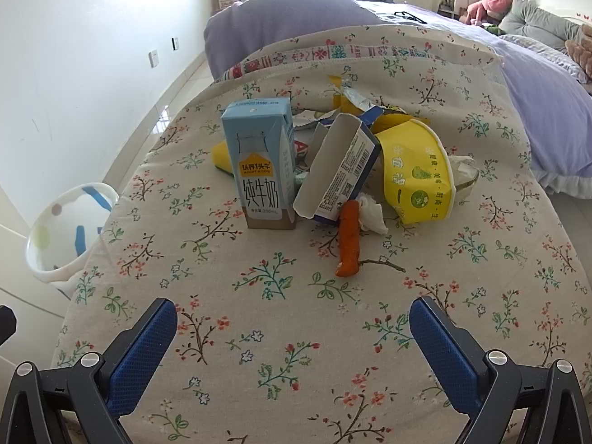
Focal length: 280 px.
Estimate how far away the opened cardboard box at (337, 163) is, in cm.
23.0
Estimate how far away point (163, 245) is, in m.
0.262
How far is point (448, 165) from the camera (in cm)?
23.4
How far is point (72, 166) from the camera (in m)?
0.619
